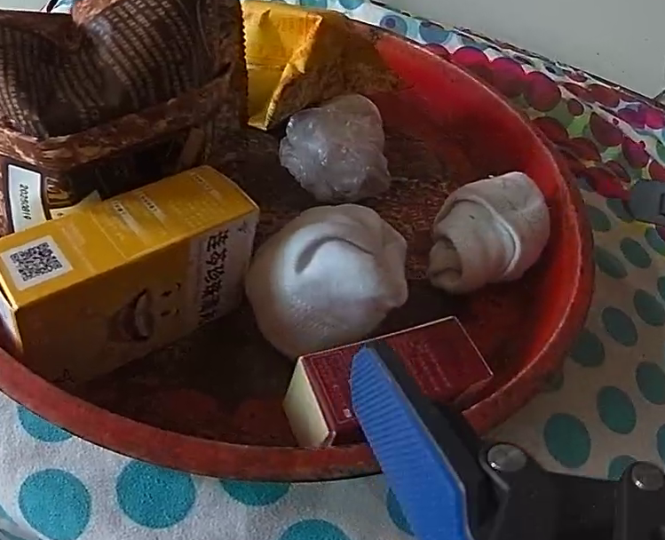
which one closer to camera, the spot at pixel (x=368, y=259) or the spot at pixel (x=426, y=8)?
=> The nearer one is the spot at pixel (x=368, y=259).
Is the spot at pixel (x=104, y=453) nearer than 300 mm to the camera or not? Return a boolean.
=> true
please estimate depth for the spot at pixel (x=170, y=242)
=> 157 mm from the camera.
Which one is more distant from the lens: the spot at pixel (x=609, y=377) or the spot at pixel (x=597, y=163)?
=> The spot at pixel (x=597, y=163) is more distant.
